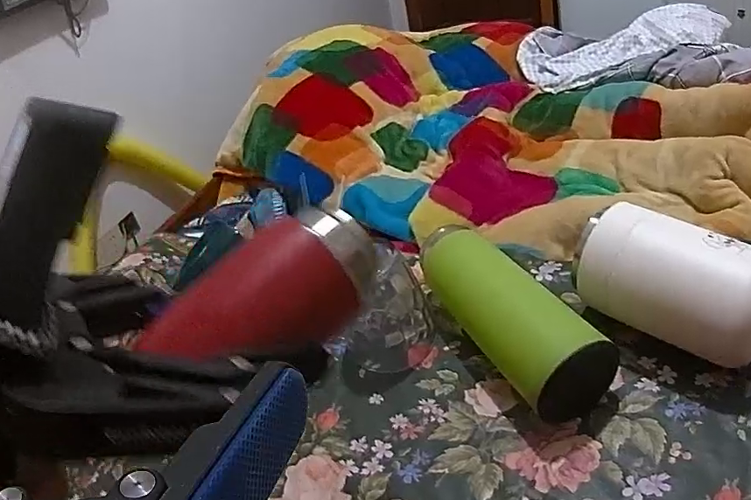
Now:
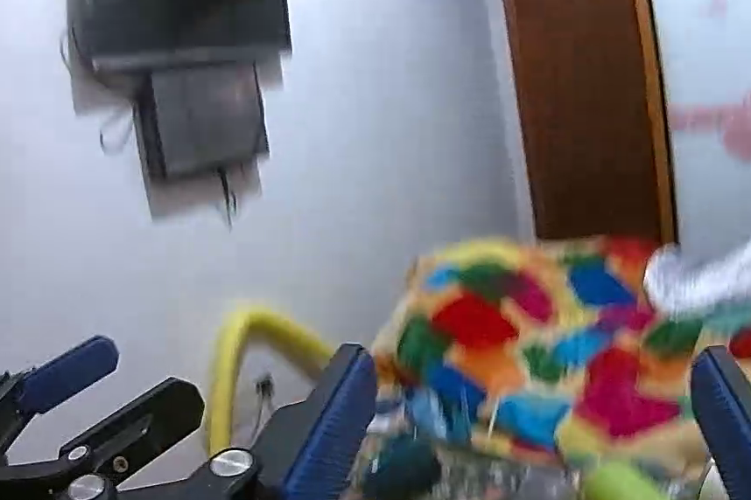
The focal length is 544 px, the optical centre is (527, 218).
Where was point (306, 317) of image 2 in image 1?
[164, 140]
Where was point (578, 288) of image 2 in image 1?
[442, 68]
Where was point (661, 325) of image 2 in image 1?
[535, 99]
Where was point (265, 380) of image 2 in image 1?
[128, 219]
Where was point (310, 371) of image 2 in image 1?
[171, 196]
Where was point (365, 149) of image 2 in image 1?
out of view
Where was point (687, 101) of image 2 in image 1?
out of view
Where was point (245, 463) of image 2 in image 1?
on the gripper
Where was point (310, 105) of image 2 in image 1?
out of view
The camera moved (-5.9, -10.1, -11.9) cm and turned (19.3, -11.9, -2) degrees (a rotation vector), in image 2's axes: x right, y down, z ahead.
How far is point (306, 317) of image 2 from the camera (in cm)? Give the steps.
Match in image 1: (164, 140)
Lens distortion: too large to triangulate
Depth ≈ 175.7 cm
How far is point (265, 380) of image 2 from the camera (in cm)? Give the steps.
Match in image 1: (128, 219)
Lens distortion: too large to triangulate
Depth ≈ 156.2 cm
